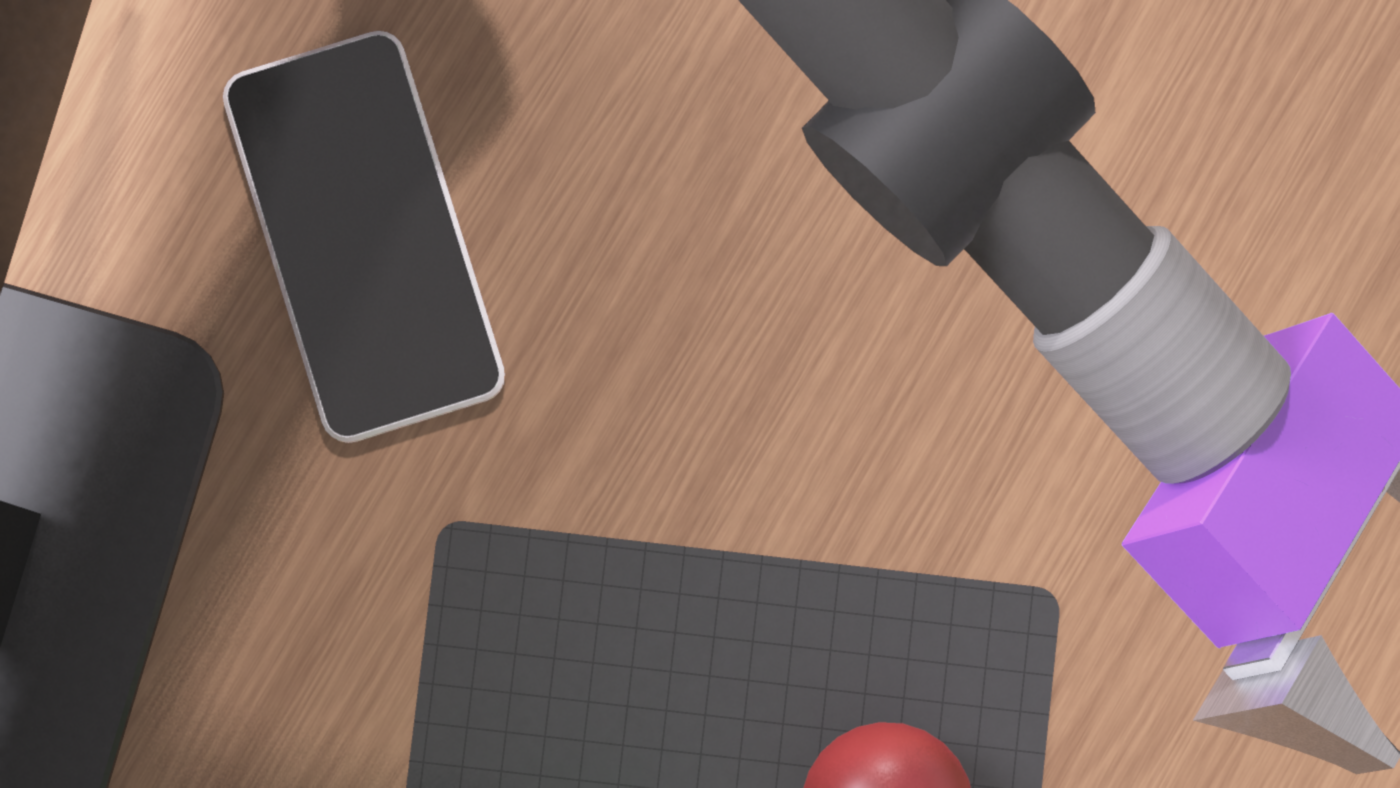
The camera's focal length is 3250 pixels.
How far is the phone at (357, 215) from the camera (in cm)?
128.3
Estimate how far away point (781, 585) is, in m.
1.270
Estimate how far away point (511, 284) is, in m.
1.281
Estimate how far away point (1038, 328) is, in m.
1.008
